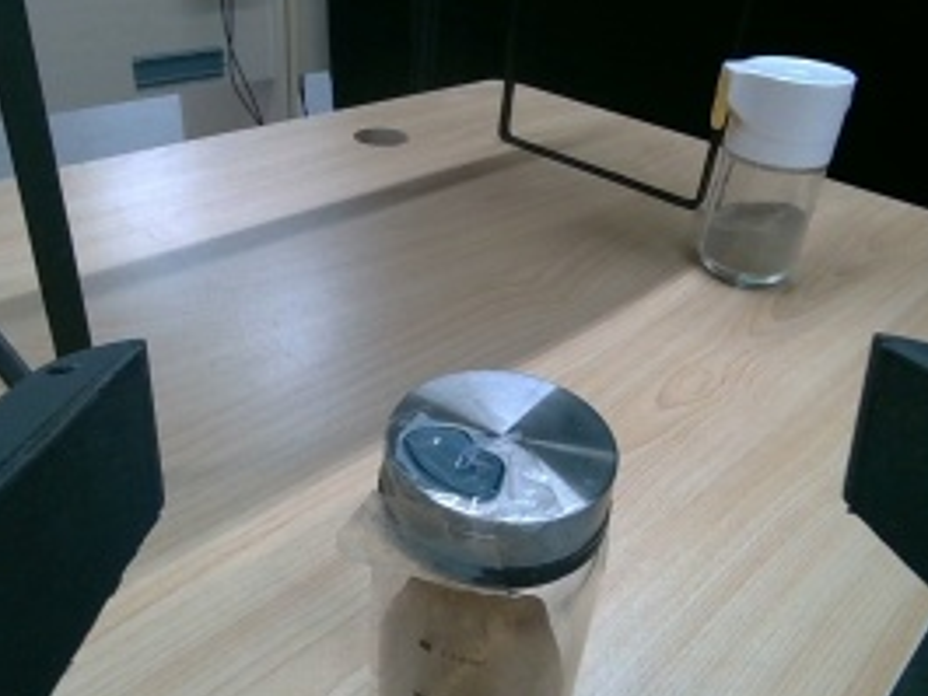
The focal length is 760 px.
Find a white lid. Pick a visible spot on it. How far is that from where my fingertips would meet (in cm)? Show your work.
Where the fingertips would meet: pixel (484, 373), depth ≈ 11.4 cm
White lid: pixel (782, 99), depth ≈ 51.9 cm
Ahead = object depth - fingertip depth = 51.9 - 11.4 = 40.5 cm
Right of the fingertips ≈ 23.9 cm
Down from the fingertips ≈ -16.1 cm
Straight-line distance = √(ahead² + right² + down²) = √(40.5² + 23.9² + (-16.1)²) = 49.7 cm
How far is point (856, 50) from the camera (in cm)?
119.2
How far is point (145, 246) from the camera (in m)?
0.561
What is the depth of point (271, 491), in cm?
34.3
